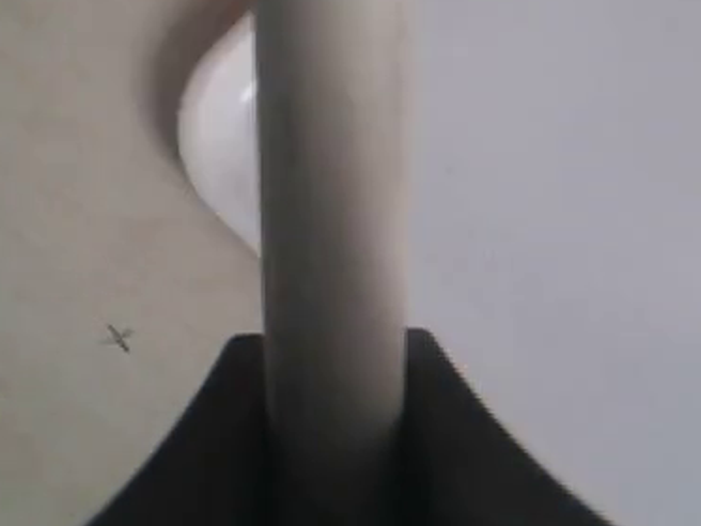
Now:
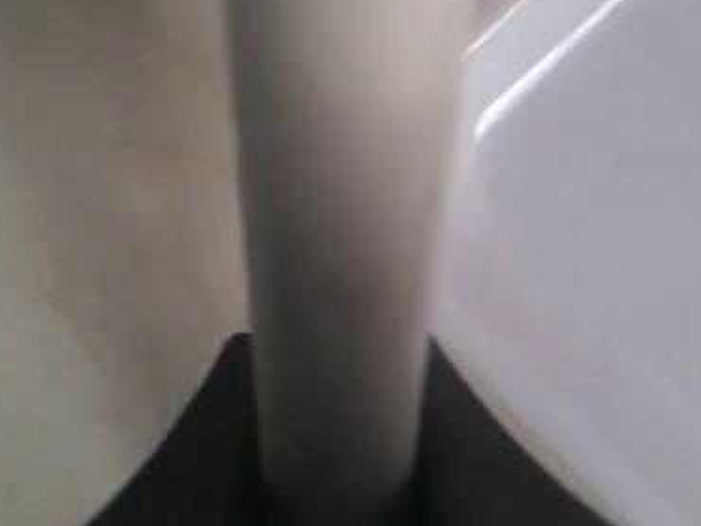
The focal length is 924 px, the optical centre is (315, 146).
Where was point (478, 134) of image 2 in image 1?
[248, 108]
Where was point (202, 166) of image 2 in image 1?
[87, 131]
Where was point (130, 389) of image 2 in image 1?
[38, 274]
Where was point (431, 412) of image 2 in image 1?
on the gripper
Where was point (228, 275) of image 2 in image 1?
[102, 197]
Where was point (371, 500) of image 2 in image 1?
moved
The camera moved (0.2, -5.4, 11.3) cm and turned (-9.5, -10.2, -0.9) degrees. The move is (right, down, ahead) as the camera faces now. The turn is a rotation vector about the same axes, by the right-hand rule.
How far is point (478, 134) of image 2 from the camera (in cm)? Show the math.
In image 1: (248, 108)
Lens distortion: small
Corrected for the turn = (248, 108) rotated by (9.5, 10.2, 0.9) degrees = (416, -48)
Parallax in y = -48 - 134 = -182 px
Pixels from centre = -48 - 146 = -194 px
Depth = (focal length · move down - pixels from centre · move ahead) / parallax = (924 · (-5.4) - (-194) · 11.3) / (-182) = (-4989.6 - (-2192.2)) / (-182) = -2797.4 / (-182) = 15.4 cm
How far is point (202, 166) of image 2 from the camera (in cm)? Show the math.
In image 1: (87, 131)
Lens distortion: small
Corrected for the turn = (87, 131) rotated by (9.5, 10.2, 0.9) degrees = (255, -24)
Parallax in y = -24 - 166 = -190 px
Pixels from centre = -24 - 146 = -170 px
Depth = (focal length · move down - pixels from centre · move ahead) / parallax = (924 · (-5.4) - (-170) · 11.3) / (-190) = (-4989.6 - (-1921)) / (-190) = -3068.6 / (-190) = 16.2 cm
